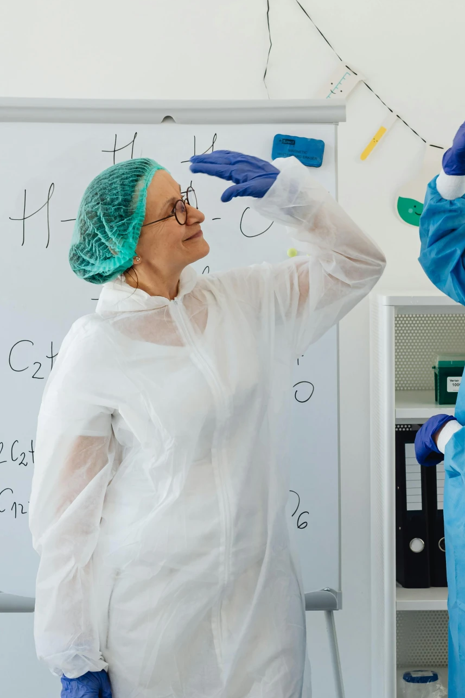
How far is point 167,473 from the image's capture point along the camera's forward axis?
1.88 metres

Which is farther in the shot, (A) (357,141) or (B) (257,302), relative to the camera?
(A) (357,141)

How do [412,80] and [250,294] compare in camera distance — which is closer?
[250,294]

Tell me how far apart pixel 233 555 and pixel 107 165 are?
3.30 ft

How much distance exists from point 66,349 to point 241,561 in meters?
0.54

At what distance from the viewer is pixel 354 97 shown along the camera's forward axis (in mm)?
2737

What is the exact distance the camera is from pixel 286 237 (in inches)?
91.2

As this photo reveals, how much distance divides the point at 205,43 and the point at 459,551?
1656mm

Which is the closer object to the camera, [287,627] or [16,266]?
[287,627]

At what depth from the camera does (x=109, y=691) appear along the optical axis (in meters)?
1.91

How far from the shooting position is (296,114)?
2.32 m

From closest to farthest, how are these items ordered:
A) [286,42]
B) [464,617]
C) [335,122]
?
[464,617] < [335,122] < [286,42]

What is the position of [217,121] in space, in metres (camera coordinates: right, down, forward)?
(-0.04, -0.55, 2.33)

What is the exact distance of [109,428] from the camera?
1.94 m

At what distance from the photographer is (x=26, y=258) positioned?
2.38 meters

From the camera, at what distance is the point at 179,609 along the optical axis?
1.88 meters

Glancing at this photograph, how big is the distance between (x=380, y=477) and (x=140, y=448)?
80cm

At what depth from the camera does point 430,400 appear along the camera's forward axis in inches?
101

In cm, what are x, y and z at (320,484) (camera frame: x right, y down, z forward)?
(21, 33, 238)

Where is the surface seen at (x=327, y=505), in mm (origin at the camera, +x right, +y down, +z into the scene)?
(234, 377, 2385)

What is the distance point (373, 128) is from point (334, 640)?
4.55 feet

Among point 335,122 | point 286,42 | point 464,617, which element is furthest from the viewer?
point 286,42

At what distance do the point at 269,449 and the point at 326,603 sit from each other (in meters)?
0.60
